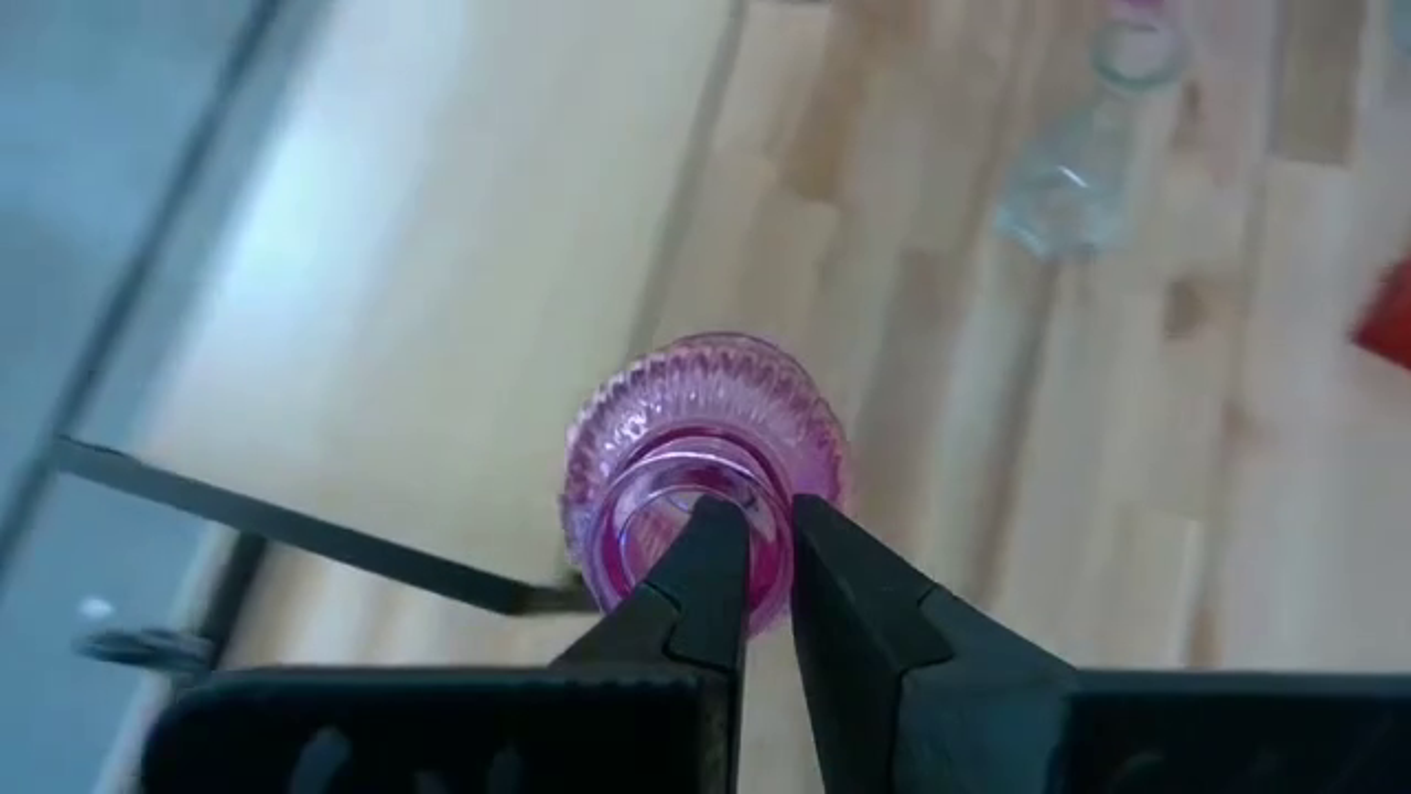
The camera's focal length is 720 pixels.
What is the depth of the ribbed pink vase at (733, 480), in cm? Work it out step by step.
Real size ≈ 5.1 cm
Edge pixels: (568, 456), (845, 497)
Size in the image = √((845 − 568)² + (497 − 456)²) = 280 px
Depth = focal length × real size / size in the image = 720 × 5.1 / 280 = 13.1 cm
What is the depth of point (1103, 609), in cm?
35.1
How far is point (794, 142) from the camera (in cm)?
44.8
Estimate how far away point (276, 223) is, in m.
0.313
